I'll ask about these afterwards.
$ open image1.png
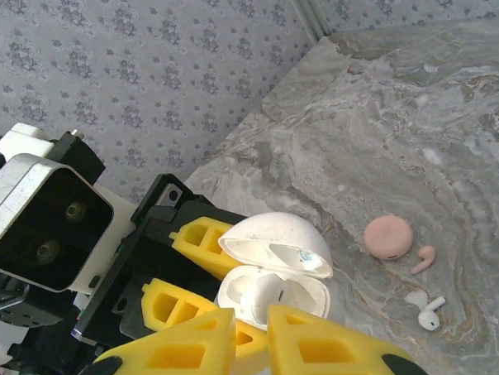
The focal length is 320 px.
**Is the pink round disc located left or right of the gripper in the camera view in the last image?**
right

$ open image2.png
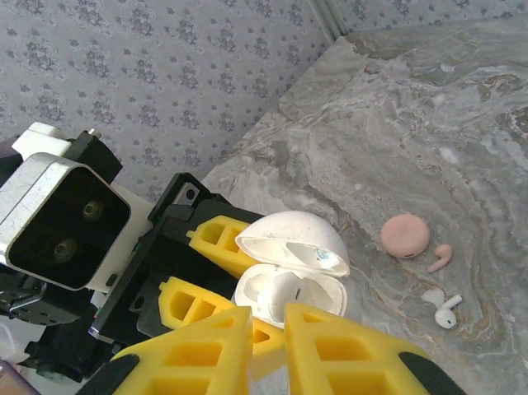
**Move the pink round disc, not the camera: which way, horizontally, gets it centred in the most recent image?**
left

